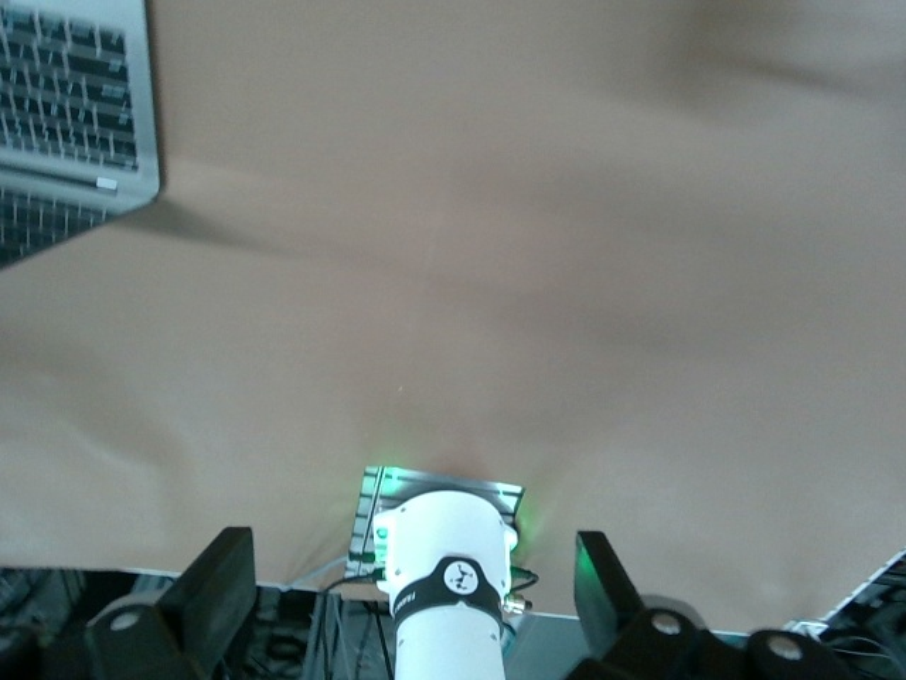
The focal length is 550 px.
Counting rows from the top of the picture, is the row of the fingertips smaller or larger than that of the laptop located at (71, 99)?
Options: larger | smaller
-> larger
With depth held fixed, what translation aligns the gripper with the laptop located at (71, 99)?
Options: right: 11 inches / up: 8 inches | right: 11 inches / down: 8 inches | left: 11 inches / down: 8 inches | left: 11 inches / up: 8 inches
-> left: 11 inches / up: 8 inches
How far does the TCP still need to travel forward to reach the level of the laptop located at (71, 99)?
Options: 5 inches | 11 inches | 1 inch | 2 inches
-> 11 inches
